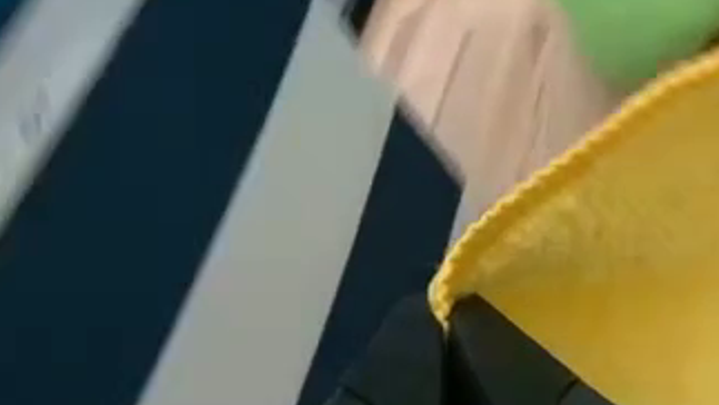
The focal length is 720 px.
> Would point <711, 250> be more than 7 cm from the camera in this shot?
yes
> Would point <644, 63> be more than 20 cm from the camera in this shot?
yes
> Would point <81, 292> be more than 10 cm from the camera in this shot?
yes
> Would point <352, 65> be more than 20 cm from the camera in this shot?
yes
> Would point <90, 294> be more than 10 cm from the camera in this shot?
yes
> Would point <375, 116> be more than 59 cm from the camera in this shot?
no
